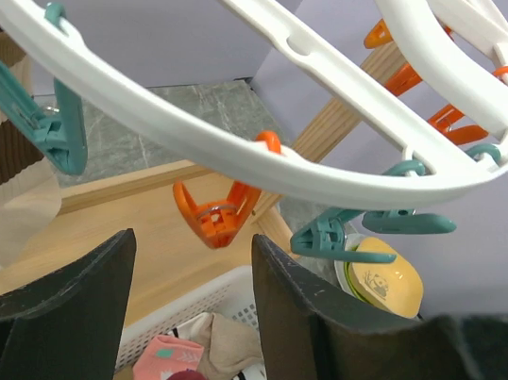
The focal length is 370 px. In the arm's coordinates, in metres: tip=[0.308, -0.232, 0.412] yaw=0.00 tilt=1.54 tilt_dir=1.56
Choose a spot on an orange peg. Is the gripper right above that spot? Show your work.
Orange peg: at (218, 218)
Where the gripper would land: (192, 240)
Error right in the picture ≈ 0.005 m
Error up in the picture ≈ 0.004 m
Picture right, in the arm's axes = (cos(yaw), sin(yaw)) = (cos(0.00), sin(0.00)) = (1.000, 0.000)
Picture up, in the arm's axes = (-sin(yaw), cos(yaw)) = (0.000, 1.000)
Move = error right · picture right + error up · picture up = 0.005 · (1.000, 0.000) + 0.004 · (0.000, 1.000) = (0.005, 0.004) m
Target = tip + move = (0.308, -0.232) + (0.005, 0.004) = (0.313, -0.228) m
Length of the move = √(0.005² + 0.004²) = 0.006 m
Lined up (within 0.02 m)? 0.006 < 0.02, so yes
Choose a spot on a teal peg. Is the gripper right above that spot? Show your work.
Teal peg: at (34, 119)
Where the gripper would land: (192, 240)
Error right in the picture ≈ -0.074 m
Error up in the picture ≈ 0.047 m
Picture right, in the arm's axes = (cos(yaw), sin(yaw)) = (cos(0.00), sin(0.00)) = (1.000, 0.000)
Picture up, in the arm's axes = (-sin(yaw), cos(yaw)) = (0.000, 1.000)
Move = error right · picture right + error up · picture up = -0.074 · (1.000, 0.000) + 0.047 · (0.000, 1.000) = (-0.074, 0.047) m
Target = tip + move = (0.308, -0.232) + (-0.074, 0.047) = (0.234, -0.185) m
Length of the move = √((-0.074)² + 0.047²) = 0.088 m
Lined up (within 0.02 m)? 0.088 ≥ 0.02, so no
